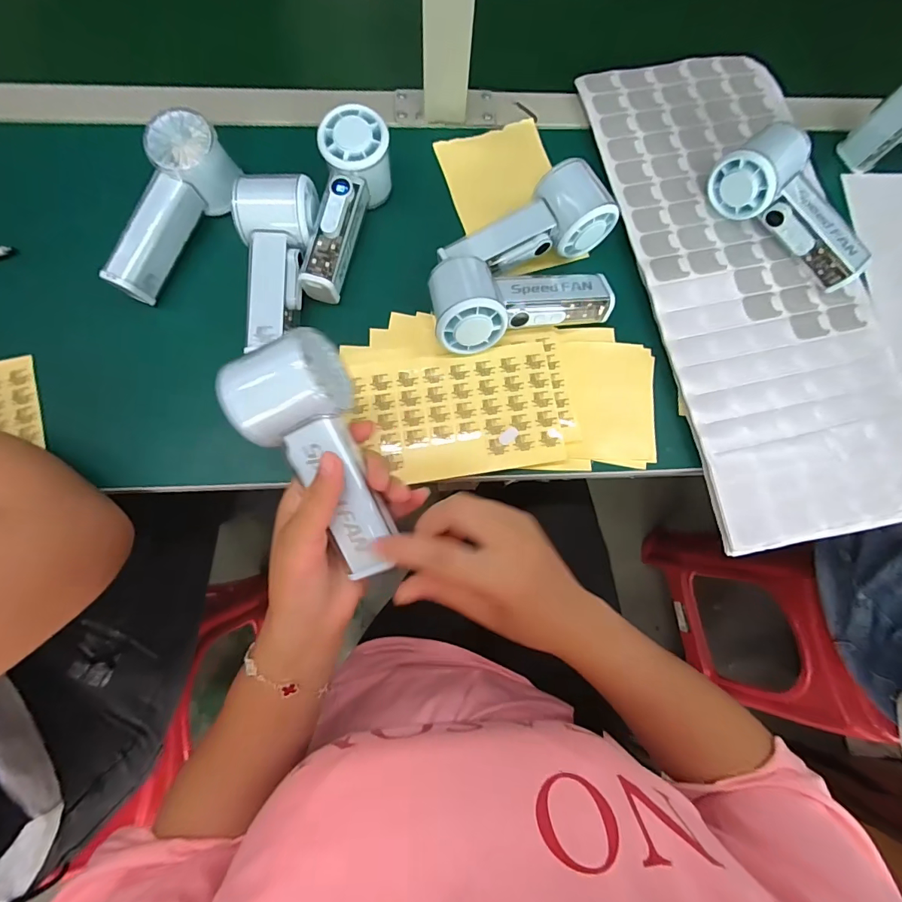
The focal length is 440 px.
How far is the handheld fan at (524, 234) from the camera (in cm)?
38.9
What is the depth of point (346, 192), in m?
0.355
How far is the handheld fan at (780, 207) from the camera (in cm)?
39.6
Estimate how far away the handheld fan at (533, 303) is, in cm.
36.4
